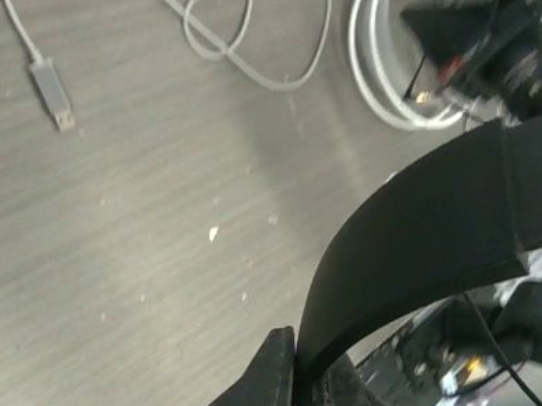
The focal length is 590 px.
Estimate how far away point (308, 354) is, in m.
0.105
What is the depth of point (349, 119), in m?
0.615
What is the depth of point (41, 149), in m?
0.416
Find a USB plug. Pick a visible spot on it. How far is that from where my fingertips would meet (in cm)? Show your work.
Where the fingertips would meet: pixel (300, 338), depth ~ 14.9 cm
USB plug: pixel (55, 99), depth ~ 41.4 cm
Forward = object depth - fingertip depth = 41.4 - 14.9 = 26.5 cm
Right of the fingertips ~ -17.7 cm
Down from the fingertips ~ -13.6 cm
Distance = sqrt(forward**2 + right**2 + down**2) = sqrt(26.5**2 + (-17.7)**2 + (-13.6)**2) = 34.6 cm
